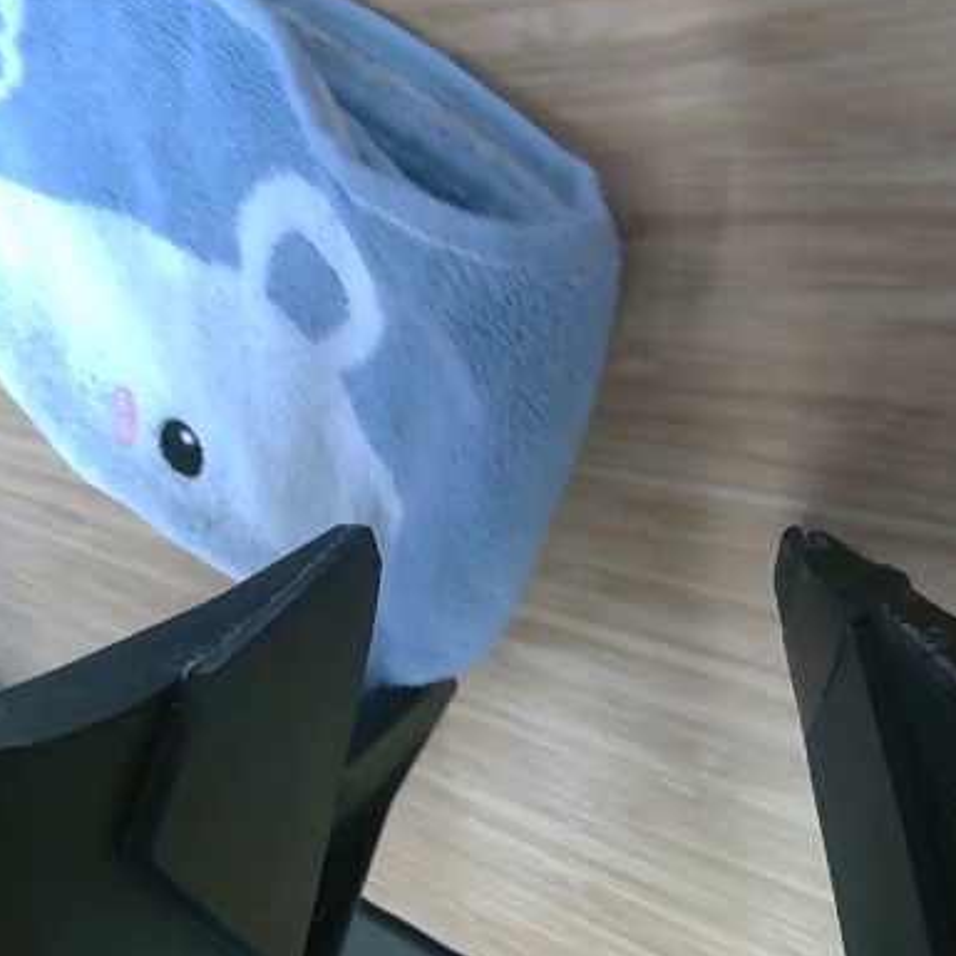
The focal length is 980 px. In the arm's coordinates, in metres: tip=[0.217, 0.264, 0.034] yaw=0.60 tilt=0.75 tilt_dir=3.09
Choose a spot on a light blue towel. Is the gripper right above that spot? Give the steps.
Light blue towel: at (286, 281)
Going straight down, the gripper lands at: (658, 501)
Gap right in the image: about -0.069 m
Gap up in the image: about 0.030 m
Image right, in the arm's axes = (cos(yaw), sin(yaw)) = (cos(0.60), sin(0.60)) = (0.825, 0.565)
Image up, in the arm's axes = (-sin(yaw), cos(yaw)) = (-0.565, 0.825)
Move = gap right * image right + gap up * image up = -0.069 * (0.825, 0.565) + 0.030 * (-0.565, 0.825) = (-0.074, -0.014) m
Target = tip + move = (0.217, 0.264) + (-0.074, -0.014) = (0.143, 0.250) m
Distance to move = sqrt((-0.074)^2 + (-0.014)^2) = 0.075 m
Lined up (within 0.02 m)? 0.075 >= 0.02, so no
